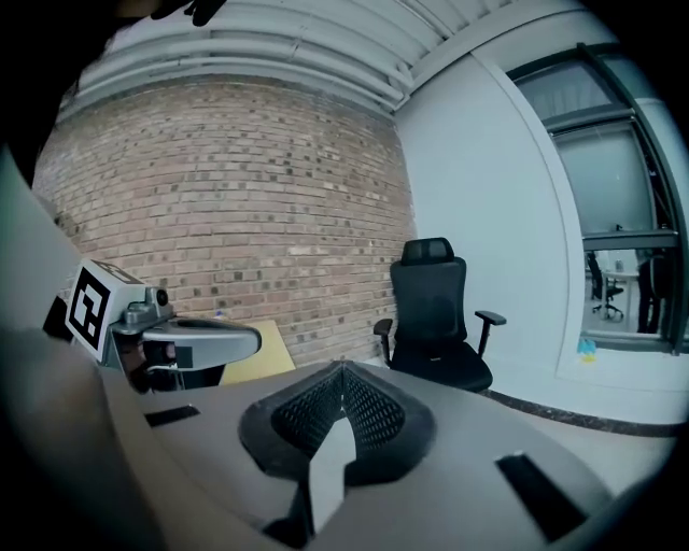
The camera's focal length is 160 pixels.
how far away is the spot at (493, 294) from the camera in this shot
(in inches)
It's 32.4 in away.
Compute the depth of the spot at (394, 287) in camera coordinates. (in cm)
Approximately 114.1 cm.
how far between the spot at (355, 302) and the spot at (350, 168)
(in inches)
roughly 36.6 in
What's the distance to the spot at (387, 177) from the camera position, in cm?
Somewhere near 116.7 cm.
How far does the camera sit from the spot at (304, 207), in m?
0.855 m from the camera.
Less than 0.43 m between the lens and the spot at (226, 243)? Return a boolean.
false
